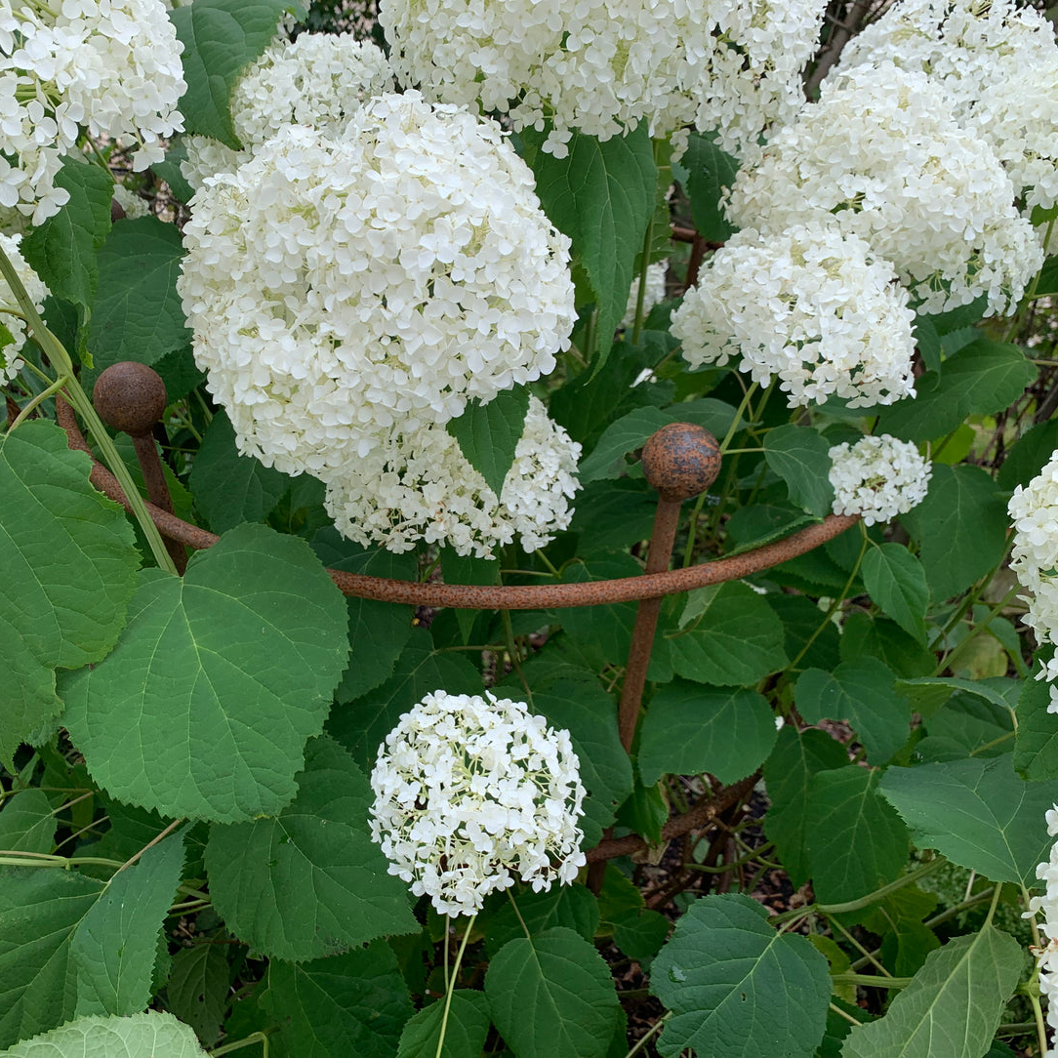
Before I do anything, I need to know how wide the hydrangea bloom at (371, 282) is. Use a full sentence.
To fit around the hydrangea bloom at (371, 282), the fingers should spread 18 centimeters.
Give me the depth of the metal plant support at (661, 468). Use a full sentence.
Relative to the camera, the metal plant support at (661, 468) sits at a depth of 56 centimeters.
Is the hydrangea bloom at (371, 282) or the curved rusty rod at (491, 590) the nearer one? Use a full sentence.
Of the curved rusty rod at (491, 590) and the hydrangea bloom at (371, 282), the one nearer the lens is the hydrangea bloom.
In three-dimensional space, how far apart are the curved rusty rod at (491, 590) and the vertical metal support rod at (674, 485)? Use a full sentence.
The estimated distance from the vertical metal support rod at (674, 485) to the curved rusty rod at (491, 590) is 11 centimeters.
